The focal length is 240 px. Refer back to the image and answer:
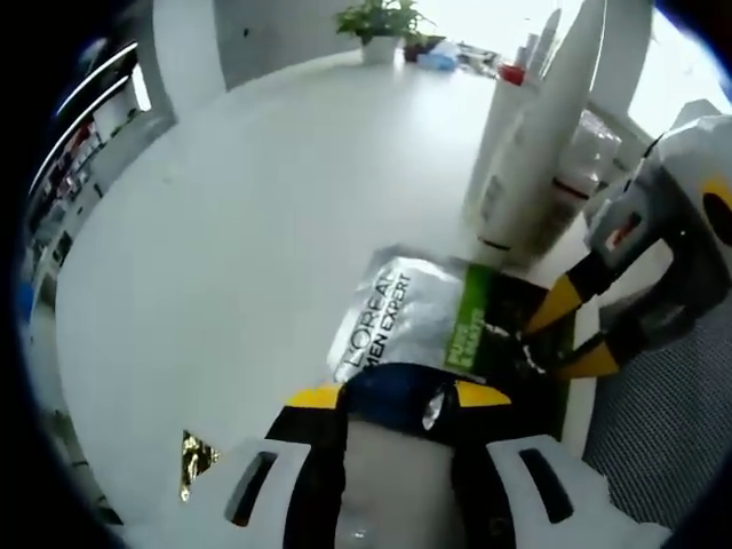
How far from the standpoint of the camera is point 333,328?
0.141 metres

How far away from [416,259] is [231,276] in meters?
0.140

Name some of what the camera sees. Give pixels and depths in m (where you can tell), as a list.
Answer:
- broad white round table [229, 229]: 0.183 m
- small potted green plant [383, 25]
- tiny gold foil scrap [197, 460]

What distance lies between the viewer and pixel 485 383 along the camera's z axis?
12.2cm

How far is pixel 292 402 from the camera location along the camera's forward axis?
8.5 centimetres

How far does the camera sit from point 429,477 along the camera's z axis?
0.321ft

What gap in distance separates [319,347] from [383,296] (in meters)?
0.050

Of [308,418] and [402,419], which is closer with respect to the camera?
[308,418]

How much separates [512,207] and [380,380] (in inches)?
4.54

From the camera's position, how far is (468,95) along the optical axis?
40.9 cm

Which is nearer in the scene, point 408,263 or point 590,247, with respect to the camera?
point 590,247

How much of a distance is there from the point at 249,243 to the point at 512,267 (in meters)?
0.203

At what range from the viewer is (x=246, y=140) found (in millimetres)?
282

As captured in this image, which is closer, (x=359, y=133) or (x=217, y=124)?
(x=359, y=133)

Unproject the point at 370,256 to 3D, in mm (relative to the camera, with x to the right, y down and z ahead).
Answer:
(-13, -17, 167)

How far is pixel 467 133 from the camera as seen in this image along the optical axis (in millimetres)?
281

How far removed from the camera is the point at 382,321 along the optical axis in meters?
0.141

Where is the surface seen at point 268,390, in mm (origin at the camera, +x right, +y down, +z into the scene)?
(-71, 64, 120)
